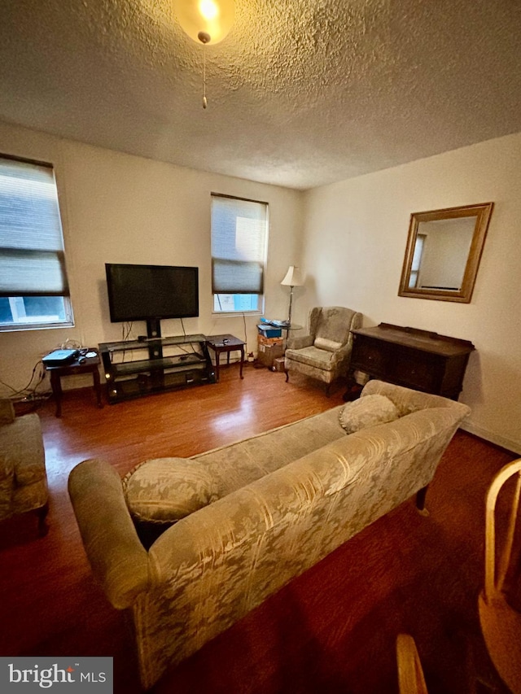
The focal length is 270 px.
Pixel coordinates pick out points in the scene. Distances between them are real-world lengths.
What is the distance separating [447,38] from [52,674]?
3.17 meters

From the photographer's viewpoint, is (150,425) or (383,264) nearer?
(150,425)

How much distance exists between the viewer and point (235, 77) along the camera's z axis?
1.67 m

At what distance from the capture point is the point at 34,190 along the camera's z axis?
2619 mm

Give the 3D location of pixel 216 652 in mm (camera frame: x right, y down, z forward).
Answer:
(-174, 1203, 1064)

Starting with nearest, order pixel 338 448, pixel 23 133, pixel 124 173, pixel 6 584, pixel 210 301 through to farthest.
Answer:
pixel 338 448
pixel 6 584
pixel 23 133
pixel 124 173
pixel 210 301

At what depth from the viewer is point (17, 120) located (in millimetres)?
2326

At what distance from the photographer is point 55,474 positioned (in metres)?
1.92

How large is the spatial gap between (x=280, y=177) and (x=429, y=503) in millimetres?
3779

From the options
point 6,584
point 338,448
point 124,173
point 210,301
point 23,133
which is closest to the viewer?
point 338,448

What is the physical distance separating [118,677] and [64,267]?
3197 mm

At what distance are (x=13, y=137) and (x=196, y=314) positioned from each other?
7.51 ft

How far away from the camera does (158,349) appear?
3379 millimetres

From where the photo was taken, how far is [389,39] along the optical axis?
1.34 metres

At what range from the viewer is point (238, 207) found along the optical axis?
3758 millimetres

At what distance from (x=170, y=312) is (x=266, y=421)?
5.86 ft

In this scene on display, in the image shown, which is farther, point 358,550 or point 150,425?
point 150,425

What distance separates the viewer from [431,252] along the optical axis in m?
2.74

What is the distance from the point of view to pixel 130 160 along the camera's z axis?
2955 mm

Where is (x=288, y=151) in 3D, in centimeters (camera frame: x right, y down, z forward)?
(28, -195, 270)

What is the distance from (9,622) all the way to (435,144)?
4112mm

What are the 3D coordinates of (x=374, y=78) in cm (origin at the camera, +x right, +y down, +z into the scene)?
(68, -160, 162)

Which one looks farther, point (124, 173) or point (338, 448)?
point (124, 173)
